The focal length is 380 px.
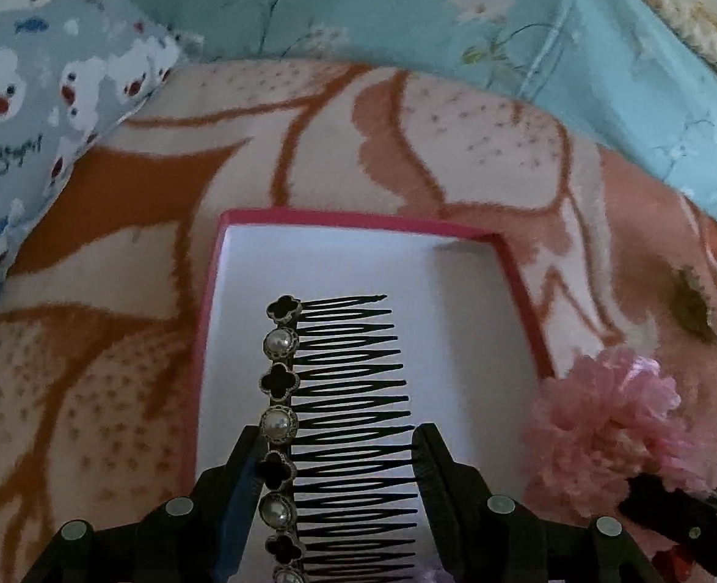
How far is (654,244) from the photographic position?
0.36 m

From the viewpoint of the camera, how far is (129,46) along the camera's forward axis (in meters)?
0.29

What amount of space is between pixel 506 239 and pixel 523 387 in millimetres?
129

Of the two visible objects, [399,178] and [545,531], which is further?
[399,178]

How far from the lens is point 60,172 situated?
264 millimetres

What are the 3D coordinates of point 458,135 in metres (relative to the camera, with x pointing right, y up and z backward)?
(0.109, 0.170, -0.380)

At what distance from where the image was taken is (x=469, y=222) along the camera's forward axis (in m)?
0.33

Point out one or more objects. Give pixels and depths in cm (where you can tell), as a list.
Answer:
- black hair comb [335,458]
- pink-rimmed box [366,222]: 29.5 cm
- teal floral quilt [457,11]

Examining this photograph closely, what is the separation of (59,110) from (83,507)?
31.3 cm

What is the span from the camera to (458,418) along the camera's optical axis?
226 mm

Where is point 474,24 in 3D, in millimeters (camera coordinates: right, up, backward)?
(134, 309, -344)

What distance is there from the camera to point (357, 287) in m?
0.27

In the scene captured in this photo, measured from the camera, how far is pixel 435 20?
0.34m

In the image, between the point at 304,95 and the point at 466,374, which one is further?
the point at 304,95

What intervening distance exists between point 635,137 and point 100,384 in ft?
2.18

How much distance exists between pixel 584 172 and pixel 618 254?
4.47 inches

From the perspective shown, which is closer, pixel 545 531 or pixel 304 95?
pixel 545 531

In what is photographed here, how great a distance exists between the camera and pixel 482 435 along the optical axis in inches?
8.64
